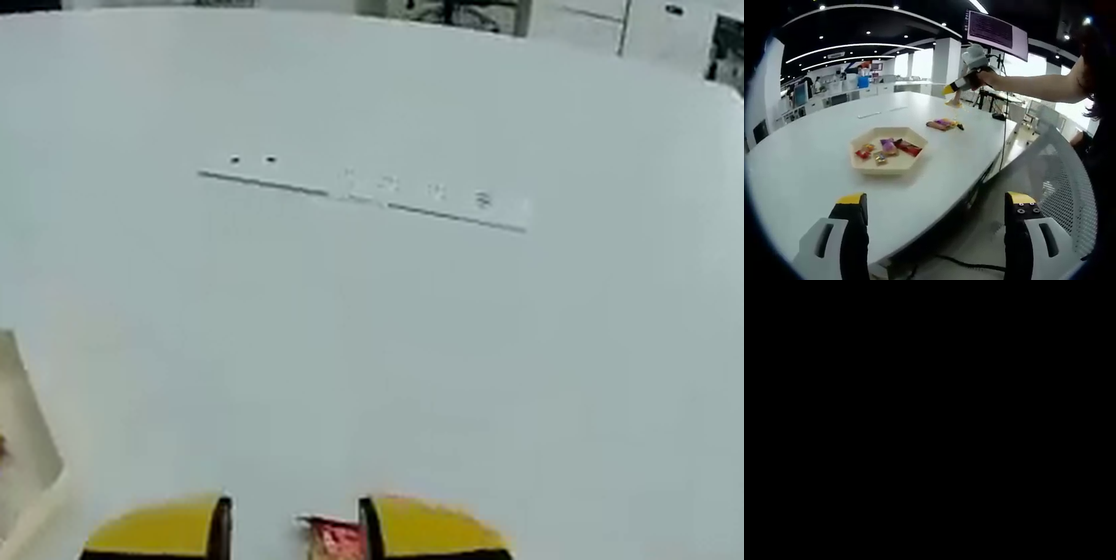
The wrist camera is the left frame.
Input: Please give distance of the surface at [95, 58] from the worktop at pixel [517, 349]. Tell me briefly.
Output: Just about 0.767m.
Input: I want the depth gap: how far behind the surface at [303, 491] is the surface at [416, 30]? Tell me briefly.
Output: About 0.634m.
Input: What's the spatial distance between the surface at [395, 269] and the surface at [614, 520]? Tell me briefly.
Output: About 0.229m, straight-line.
